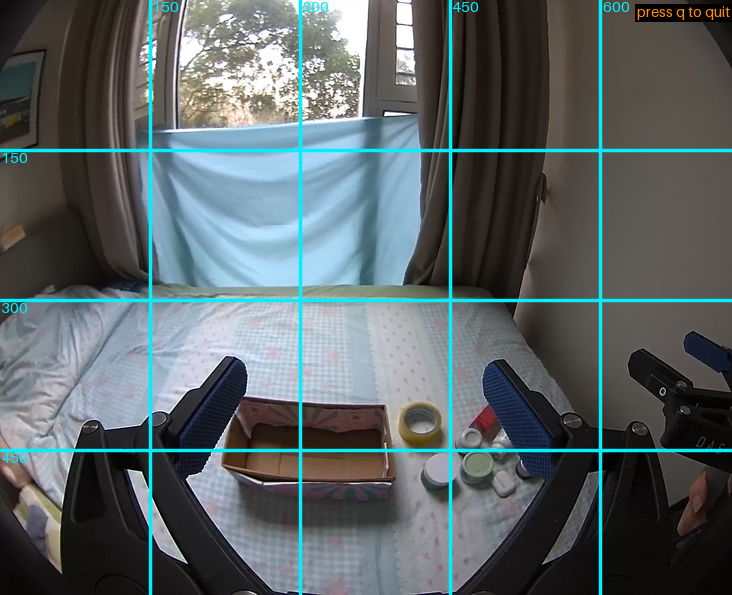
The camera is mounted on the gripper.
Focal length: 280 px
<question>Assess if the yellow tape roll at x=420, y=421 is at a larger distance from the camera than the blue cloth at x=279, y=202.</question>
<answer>no</answer>
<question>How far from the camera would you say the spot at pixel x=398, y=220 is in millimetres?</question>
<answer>1170 millimetres</answer>
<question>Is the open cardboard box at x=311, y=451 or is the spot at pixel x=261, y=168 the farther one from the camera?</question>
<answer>the spot at pixel x=261, y=168</answer>
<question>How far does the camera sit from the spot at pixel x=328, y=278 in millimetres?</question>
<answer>1272 millimetres</answer>
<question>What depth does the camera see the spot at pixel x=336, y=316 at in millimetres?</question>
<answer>908 millimetres</answer>
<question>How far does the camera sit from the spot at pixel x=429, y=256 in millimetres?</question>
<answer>1052 millimetres</answer>
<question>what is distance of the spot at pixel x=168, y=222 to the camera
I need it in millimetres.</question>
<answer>1079 millimetres</answer>
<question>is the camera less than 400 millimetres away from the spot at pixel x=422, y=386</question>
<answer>no</answer>
